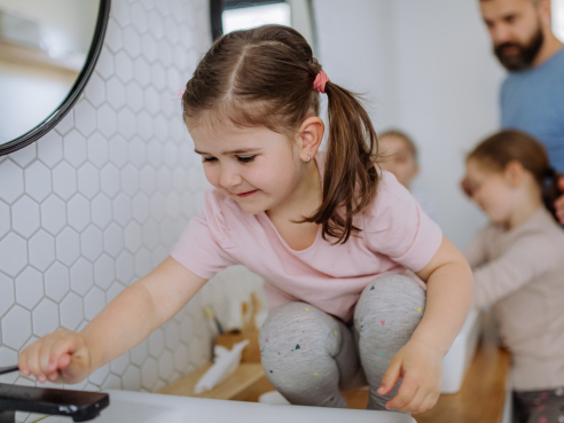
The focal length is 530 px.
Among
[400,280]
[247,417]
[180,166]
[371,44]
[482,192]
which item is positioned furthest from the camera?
[371,44]

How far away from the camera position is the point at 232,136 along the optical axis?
661 millimetres

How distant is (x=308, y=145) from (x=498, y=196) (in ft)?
3.09

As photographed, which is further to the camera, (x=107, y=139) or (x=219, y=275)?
(x=219, y=275)

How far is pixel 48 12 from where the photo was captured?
736 mm

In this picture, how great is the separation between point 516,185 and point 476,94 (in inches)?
38.6

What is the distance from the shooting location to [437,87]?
7.77 ft

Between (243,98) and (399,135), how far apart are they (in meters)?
1.40

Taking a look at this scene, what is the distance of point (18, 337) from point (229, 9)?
79 centimetres

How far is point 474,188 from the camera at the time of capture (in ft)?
5.11

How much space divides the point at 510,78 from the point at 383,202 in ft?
3.96

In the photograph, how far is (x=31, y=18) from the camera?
71 cm

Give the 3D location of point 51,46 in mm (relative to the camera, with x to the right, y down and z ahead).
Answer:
(-324, -232, 740)

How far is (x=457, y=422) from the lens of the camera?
93 cm

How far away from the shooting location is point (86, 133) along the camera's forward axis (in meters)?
0.85

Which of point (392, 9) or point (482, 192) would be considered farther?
point (392, 9)

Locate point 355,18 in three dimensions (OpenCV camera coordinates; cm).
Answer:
(28, -73, 199)

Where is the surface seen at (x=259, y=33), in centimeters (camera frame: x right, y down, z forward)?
(-3, -24, 72)

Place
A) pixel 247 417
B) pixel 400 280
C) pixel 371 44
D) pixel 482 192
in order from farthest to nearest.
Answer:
1. pixel 371 44
2. pixel 482 192
3. pixel 400 280
4. pixel 247 417

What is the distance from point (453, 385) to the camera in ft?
3.64

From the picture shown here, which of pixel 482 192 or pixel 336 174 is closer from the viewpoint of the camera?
pixel 336 174

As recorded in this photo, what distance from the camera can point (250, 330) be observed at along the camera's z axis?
1.20 m

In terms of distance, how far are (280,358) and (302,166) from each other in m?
0.28
